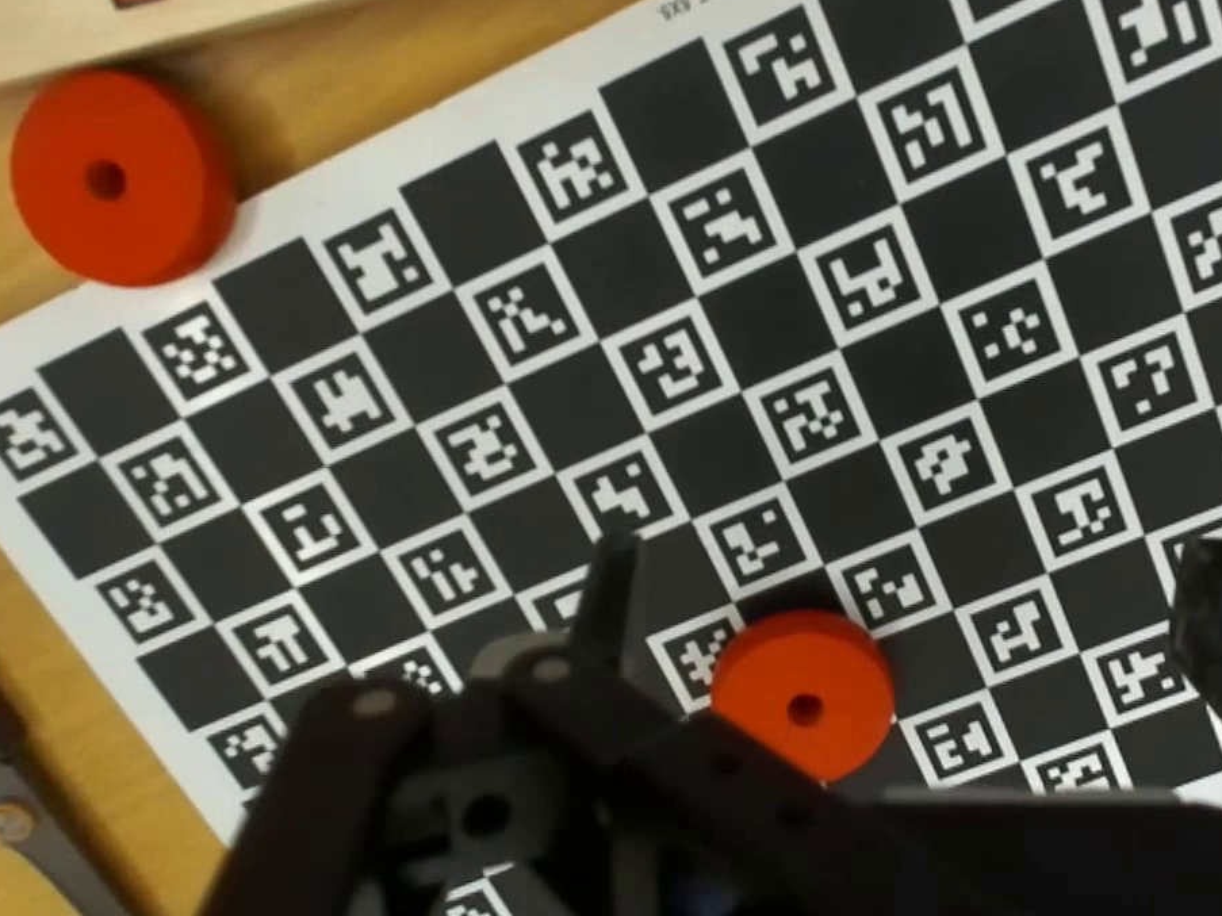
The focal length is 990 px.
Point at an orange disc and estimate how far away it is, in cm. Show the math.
Position in the image: (122, 180)
Endpoints: (11, 177), (232, 177)
Size in pixels = 232 - 11 = 221 px
True size ~ 3.7 cm
Depth = focal length * true size / size in pixels = 990 * 3.7 / 221 = 16.6 cm
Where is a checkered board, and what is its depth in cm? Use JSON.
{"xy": [970, 264], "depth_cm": 17.9}
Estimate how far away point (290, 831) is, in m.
0.089
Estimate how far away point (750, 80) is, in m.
0.170
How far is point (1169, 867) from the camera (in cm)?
8.7
